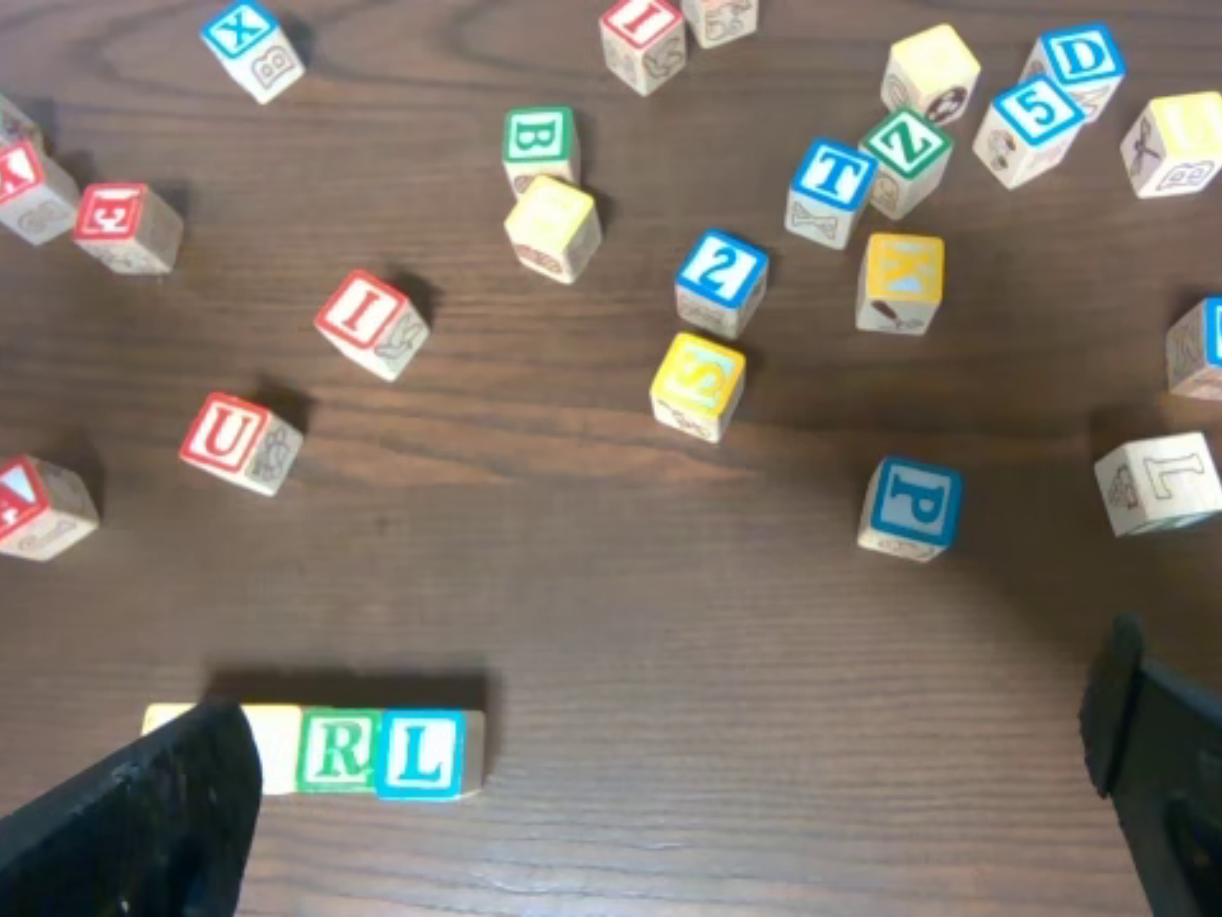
How far back from the lens is the red-faced cube located at 243,444? (Unit: cm) Tell me briefly. Around 33.4cm.
Would the yellow-faced cube located at 696,383 go between two walls 7cm apart? (Y/N) Y
Quick check: the yellow cube located at 905,258 wider than 1cm? (Y/N) Y
How far is the red-faced cube located at 243,444 away from the yellow cube located at 905,258? (Unit: cm) Tell me briefly. Looks like 28.0cm.
